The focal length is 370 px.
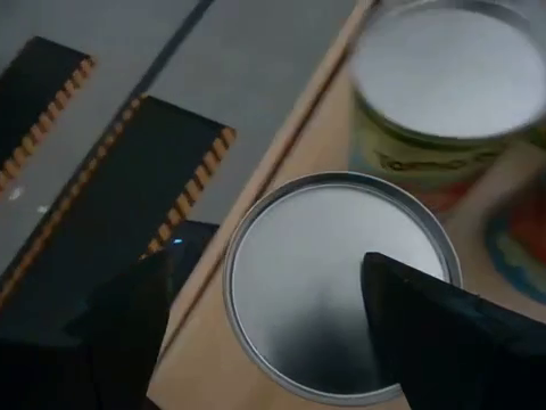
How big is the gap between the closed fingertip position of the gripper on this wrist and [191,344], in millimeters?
113

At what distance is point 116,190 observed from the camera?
1.40 meters

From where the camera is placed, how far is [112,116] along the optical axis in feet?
5.06

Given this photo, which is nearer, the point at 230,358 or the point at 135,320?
the point at 135,320

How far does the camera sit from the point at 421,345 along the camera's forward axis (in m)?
0.08

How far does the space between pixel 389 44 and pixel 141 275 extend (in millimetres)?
111

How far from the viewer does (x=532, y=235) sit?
17.7 centimetres

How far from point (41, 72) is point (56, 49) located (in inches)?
5.58

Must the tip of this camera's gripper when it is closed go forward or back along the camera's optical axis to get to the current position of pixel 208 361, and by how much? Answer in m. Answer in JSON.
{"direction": "forward", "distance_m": 0.082}

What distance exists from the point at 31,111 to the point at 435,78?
1.94m

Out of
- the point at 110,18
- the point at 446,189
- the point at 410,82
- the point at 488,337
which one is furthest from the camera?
the point at 110,18

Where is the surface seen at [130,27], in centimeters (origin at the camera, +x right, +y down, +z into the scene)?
(-69.0, -85.3, 172.0)

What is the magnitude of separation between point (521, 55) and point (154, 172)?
1395 millimetres

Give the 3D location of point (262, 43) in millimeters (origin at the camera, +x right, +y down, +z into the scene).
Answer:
(-50, -683, 1566)

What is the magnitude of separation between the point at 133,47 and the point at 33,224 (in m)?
0.92

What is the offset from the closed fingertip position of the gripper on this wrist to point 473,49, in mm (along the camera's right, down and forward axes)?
(64, -70, 14)

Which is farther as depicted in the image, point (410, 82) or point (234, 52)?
point (234, 52)

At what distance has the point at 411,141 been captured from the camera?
0.13 meters

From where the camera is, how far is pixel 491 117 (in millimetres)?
116

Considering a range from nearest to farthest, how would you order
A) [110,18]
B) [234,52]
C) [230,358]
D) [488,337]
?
[488,337] → [230,358] → [234,52] → [110,18]

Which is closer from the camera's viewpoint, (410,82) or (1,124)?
(410,82)

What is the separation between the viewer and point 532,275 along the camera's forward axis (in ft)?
0.59

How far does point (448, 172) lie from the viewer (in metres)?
0.14

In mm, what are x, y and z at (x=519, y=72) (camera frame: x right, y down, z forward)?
(75, -41, 119)

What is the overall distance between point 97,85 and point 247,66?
0.70 m

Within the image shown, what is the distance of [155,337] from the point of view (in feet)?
0.28

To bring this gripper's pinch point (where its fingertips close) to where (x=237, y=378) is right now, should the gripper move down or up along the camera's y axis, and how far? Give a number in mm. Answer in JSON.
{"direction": "down", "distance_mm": 69}
